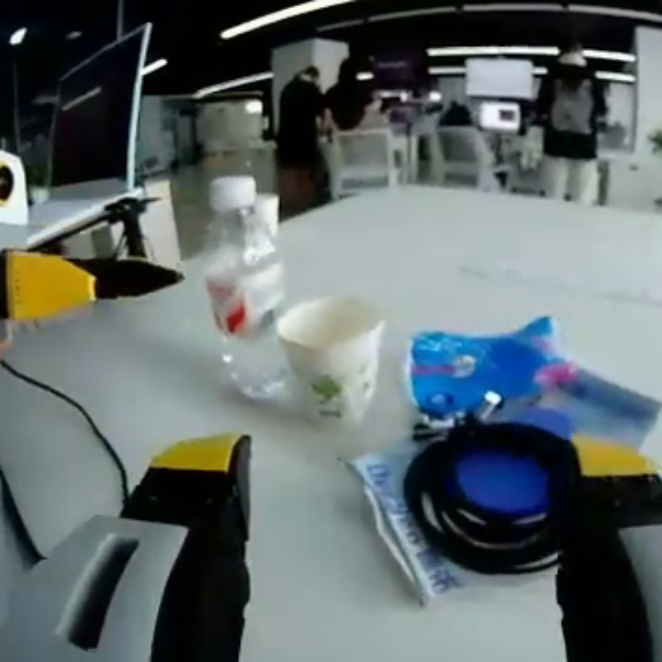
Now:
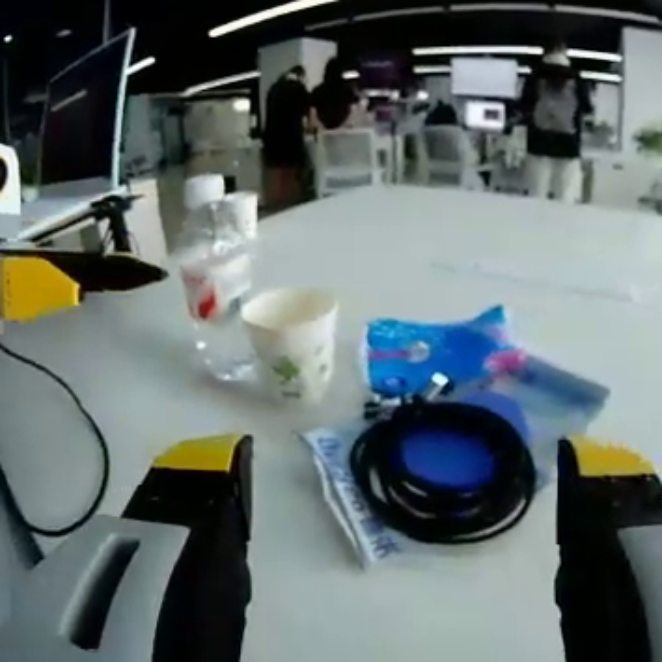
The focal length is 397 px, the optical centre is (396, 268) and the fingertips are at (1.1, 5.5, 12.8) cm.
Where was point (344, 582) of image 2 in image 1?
[400, 618]
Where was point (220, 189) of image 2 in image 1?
[251, 193]
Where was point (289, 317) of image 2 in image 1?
[332, 334]
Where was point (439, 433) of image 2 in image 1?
[492, 454]
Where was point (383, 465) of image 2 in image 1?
[436, 491]
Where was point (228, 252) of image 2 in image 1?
[259, 261]
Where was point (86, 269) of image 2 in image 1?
[101, 273]
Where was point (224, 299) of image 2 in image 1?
[255, 311]
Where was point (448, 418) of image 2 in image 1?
[501, 438]
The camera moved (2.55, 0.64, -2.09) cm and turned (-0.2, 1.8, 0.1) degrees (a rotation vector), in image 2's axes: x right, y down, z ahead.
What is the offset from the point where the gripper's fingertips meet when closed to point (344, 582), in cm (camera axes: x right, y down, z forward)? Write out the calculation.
Match in image 1: (400, 618)
Lens distortion: too large to triangulate
Estimated depth: about 15.9 cm
Right of the camera: about -2.8 cm
Down from the camera: about 16.6 cm
From the fingertips = (right, down, depth) - fingertips = (-2.8, 16.6, 15.9) - (1.1, 5.5, 12.8) = (-3.9, 11.1, 3.1) cm
Would the fingertips close on that exact spot? no
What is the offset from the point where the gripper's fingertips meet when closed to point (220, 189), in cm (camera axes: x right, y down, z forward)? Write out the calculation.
Match in image 1: (251, 193)
Lens distortion: too large to triangulate
Estimated depth: about 28.9 cm
Right of the camera: about -14.0 cm
Down from the camera: about -6.3 cm
From the fingertips = (right, down, depth) - fingertips = (-14.0, -6.3, 28.9) - (1.1, 5.5, 12.8) = (-15.1, -11.8, 16.1) cm
Would the fingertips close on that exact spot? no
